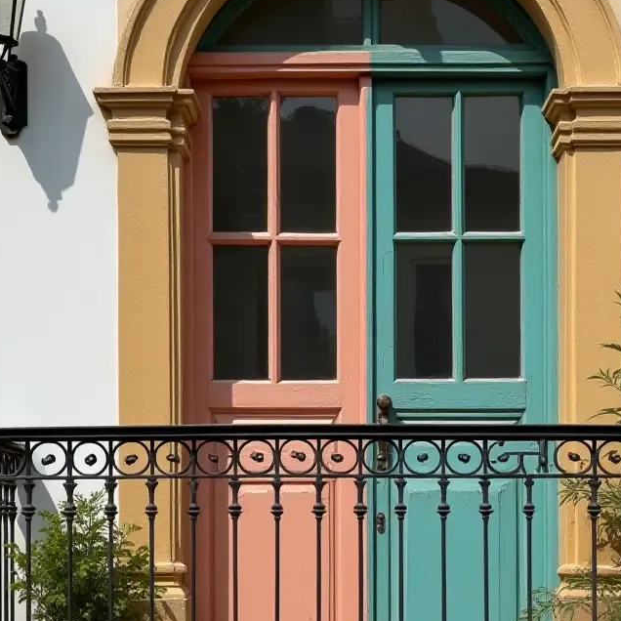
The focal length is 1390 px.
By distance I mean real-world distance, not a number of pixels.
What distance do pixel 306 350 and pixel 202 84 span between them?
121 centimetres

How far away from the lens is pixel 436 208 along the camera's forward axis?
586cm

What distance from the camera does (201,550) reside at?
5.69 m

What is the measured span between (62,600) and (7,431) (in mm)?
653

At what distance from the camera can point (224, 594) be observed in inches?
223

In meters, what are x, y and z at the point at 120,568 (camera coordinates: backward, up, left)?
(-5.18, -0.97, 0.71)

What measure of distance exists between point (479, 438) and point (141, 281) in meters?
1.56

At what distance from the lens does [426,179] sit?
231 inches

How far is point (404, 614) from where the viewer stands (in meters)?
5.59

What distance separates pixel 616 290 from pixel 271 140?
1.57m

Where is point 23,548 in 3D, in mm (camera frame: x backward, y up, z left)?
(-5475, -937, 1128)

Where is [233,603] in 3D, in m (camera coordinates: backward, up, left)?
(-5.37, -1.14, 0.30)

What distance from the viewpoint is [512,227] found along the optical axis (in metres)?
5.83

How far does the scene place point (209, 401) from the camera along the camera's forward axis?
578 cm

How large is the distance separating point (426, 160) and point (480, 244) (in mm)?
428

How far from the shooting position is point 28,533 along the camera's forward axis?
5133 mm

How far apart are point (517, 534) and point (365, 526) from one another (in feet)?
2.07

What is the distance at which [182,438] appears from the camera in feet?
16.5
